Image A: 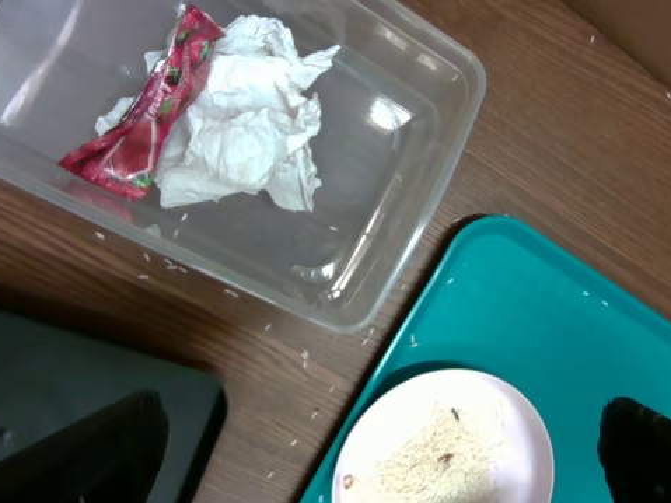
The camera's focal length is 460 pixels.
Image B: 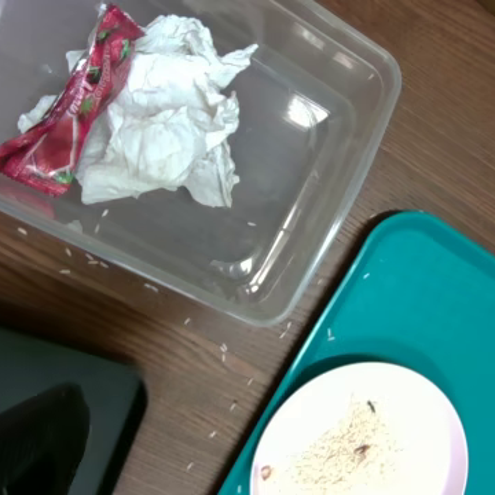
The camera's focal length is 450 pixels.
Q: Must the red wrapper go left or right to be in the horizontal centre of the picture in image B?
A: Right
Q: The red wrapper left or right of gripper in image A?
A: Left
